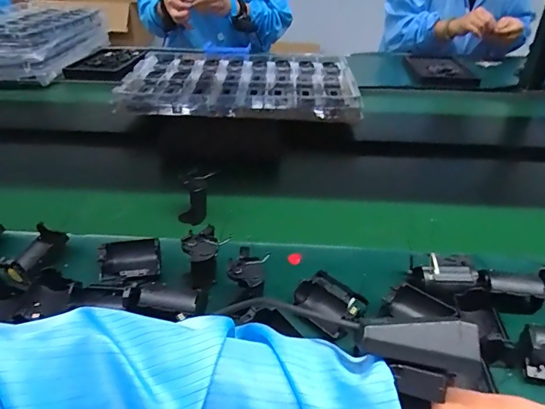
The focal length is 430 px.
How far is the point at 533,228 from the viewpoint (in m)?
0.634

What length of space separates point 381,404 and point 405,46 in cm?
131.2

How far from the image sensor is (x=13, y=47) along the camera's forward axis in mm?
1059

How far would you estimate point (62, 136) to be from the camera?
84.9cm

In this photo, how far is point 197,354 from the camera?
0.258 m

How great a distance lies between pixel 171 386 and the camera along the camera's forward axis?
0.249 metres

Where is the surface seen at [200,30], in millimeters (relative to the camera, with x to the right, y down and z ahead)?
(-212, -514, 1256)

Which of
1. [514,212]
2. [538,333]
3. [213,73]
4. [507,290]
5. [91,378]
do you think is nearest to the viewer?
[91,378]

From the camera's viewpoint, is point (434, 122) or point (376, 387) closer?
point (376, 387)

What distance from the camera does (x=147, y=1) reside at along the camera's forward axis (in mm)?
1317

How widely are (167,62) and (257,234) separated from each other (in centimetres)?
60.7

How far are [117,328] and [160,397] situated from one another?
53 millimetres

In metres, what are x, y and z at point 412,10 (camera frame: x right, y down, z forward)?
(0.429, -0.593, 1.314)

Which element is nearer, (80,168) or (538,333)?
(538,333)

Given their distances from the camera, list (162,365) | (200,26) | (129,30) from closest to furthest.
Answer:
(162,365) < (200,26) < (129,30)

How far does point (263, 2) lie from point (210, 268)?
0.992 meters

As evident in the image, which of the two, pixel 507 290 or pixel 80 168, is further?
pixel 80 168

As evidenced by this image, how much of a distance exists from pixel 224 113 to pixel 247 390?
0.653m

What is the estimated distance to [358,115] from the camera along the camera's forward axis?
858 millimetres

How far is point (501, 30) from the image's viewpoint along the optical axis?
4.098ft

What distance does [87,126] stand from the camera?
89.2 cm

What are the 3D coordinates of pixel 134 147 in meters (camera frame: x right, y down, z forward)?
(-0.276, -0.113, 0.846)

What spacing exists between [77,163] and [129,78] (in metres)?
0.232
